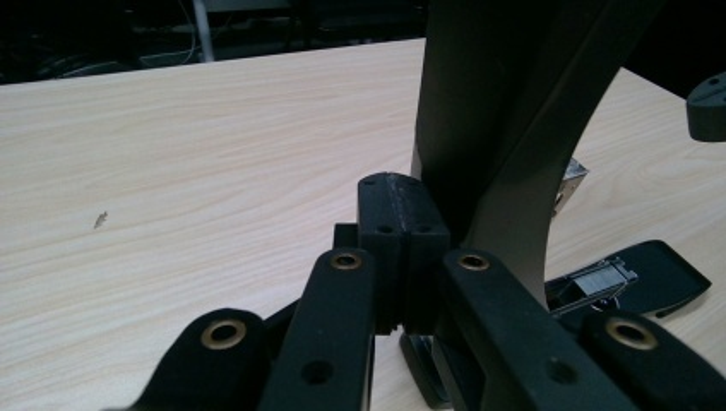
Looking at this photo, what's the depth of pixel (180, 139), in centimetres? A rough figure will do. 33 cm.
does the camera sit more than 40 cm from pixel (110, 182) Nope.
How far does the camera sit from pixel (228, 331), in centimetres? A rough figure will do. 6 cm.
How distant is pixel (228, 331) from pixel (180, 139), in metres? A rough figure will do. 0.31 m.
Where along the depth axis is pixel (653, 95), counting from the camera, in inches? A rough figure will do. 20 in.
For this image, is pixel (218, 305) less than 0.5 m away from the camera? Yep.
